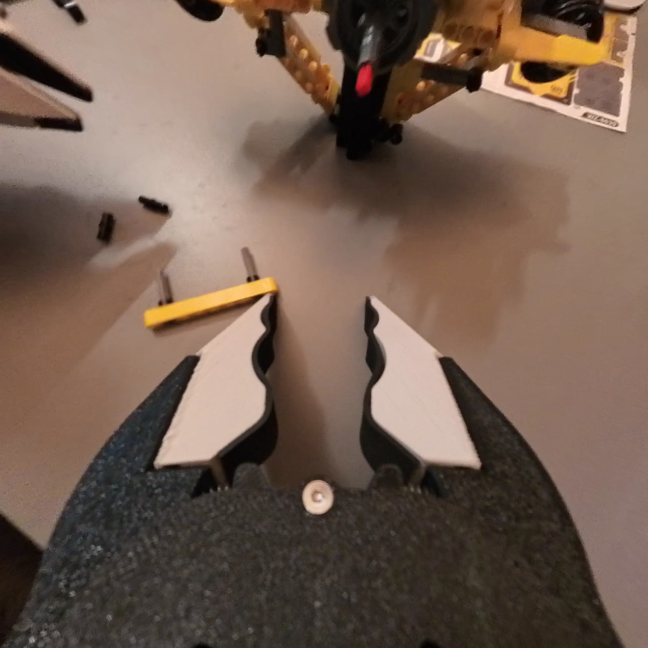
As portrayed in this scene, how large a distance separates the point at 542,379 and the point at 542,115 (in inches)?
7.59

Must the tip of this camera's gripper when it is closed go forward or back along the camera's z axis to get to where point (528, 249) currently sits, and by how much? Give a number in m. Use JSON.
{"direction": "forward", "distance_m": 0.019}

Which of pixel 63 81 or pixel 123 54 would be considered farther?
pixel 123 54

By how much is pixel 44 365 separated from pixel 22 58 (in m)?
0.137

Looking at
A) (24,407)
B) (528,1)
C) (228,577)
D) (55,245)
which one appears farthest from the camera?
(55,245)

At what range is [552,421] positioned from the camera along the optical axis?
0.147 metres

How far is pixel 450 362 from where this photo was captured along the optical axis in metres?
0.090

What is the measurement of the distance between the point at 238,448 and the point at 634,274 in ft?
0.813

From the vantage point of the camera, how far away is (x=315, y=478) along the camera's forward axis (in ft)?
0.442

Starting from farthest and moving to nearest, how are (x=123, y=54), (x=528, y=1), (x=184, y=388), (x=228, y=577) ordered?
(x=123, y=54), (x=528, y=1), (x=184, y=388), (x=228, y=577)

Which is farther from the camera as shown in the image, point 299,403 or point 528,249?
point 528,249

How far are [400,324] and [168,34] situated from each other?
270mm

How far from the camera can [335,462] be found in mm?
138

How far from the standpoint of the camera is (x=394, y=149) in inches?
7.28

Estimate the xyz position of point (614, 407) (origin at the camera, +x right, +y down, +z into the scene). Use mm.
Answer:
(161, 46, 151)

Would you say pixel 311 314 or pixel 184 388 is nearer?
pixel 184 388

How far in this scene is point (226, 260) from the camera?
0.525ft

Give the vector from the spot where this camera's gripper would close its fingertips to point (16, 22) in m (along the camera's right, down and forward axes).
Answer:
(-0.217, -0.199, 0.039)

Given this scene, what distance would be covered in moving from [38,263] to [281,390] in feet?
0.508

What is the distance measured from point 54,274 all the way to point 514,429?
0.223m

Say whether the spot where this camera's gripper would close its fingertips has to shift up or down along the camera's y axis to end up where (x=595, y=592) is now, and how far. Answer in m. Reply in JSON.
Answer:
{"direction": "down", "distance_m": 0.058}

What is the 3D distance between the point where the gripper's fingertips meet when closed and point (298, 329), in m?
0.023

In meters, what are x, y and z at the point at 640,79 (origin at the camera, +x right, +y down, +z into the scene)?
(0.246, -0.190, 0.211)

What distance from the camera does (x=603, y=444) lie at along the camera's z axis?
5.74 inches

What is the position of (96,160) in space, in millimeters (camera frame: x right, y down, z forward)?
(-142, -103, 170)

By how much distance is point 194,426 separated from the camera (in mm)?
69

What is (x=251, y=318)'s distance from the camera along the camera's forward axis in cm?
11.3
